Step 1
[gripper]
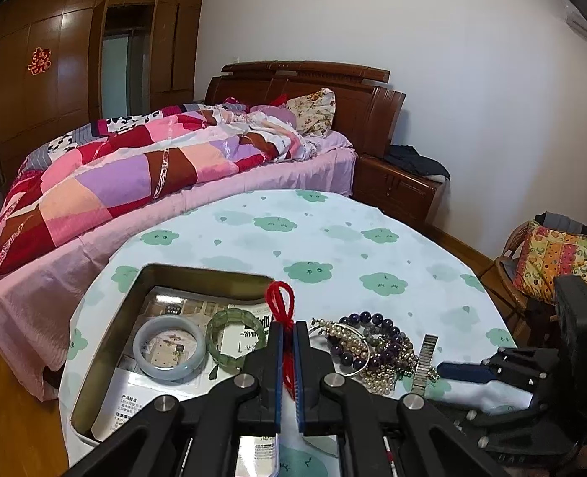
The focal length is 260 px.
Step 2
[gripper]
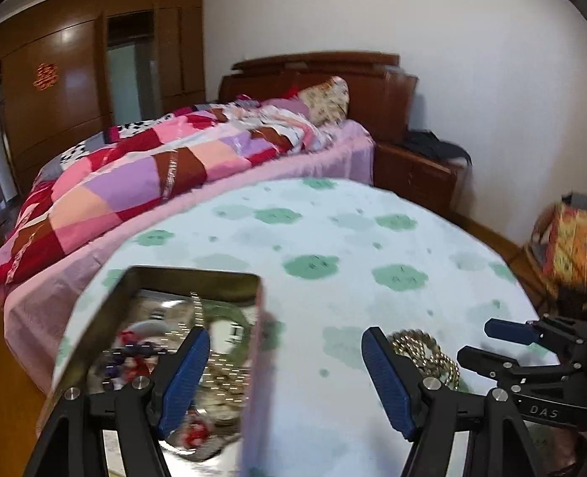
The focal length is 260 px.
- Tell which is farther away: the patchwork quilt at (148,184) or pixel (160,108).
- pixel (160,108)
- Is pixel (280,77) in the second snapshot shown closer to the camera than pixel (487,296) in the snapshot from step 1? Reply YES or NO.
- NO
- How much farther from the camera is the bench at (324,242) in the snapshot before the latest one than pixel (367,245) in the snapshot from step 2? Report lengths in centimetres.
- 7.0 centimeters
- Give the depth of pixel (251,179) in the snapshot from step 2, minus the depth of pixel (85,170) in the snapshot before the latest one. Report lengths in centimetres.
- 30.8 centimeters
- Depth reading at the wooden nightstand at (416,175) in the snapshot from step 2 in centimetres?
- 131.5 centimeters
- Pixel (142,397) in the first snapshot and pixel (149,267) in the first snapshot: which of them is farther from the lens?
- pixel (149,267) in the first snapshot
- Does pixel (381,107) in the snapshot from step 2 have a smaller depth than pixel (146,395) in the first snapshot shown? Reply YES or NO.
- NO
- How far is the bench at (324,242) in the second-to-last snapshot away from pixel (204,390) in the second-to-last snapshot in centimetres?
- 28.4 centimeters
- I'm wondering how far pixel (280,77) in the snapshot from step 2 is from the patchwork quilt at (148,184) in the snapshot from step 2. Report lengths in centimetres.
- 171.5 centimeters
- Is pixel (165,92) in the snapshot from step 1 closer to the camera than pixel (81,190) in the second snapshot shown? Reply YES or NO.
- NO
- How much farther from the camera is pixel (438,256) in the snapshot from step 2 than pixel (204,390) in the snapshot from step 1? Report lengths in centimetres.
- 13.1 centimeters
